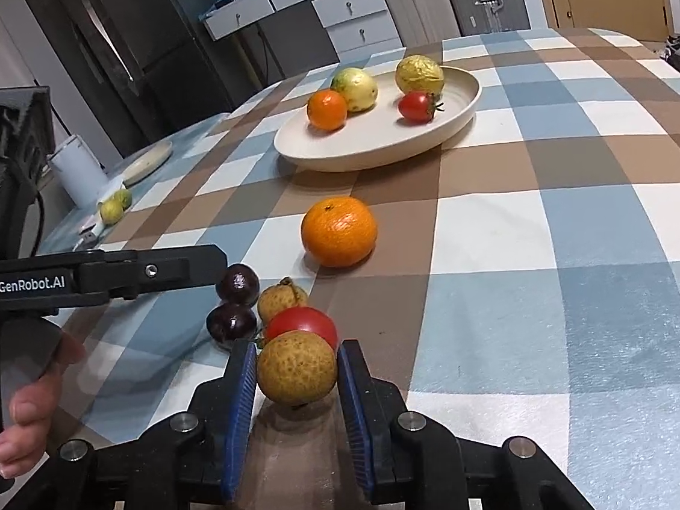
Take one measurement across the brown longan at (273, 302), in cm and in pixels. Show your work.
True span: about 2.5 cm
Edges: (257, 310), (302, 288)
Span in pixels = sqrt((302 - 257)^2 + (310 - 288)^2) = 50 px
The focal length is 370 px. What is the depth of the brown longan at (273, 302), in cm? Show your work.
Distance from the camera = focal length * true span / span in pixels = 370 * 2.5 / 50 = 18.5 cm
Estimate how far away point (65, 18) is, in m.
1.948
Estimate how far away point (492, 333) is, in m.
0.139
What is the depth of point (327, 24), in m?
1.585
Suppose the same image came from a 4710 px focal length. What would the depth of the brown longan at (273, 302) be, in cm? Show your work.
Distance from the camera = focal length * true span / span in pixels = 4710 * 2.5 / 50 = 235.5 cm
